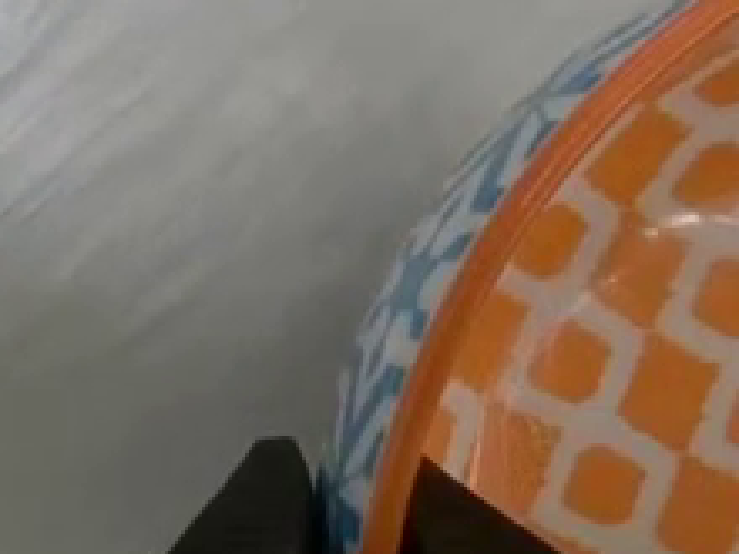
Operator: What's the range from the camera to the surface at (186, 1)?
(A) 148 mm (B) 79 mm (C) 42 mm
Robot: (A)
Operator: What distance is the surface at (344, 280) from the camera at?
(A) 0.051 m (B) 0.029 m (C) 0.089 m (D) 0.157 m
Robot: (D)
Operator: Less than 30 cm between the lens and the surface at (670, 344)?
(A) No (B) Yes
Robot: (B)
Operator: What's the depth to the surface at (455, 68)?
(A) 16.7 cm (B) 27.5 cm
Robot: (A)
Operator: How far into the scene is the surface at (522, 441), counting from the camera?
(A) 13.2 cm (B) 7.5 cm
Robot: (A)
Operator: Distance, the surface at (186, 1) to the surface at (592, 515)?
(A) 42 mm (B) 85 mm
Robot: (B)
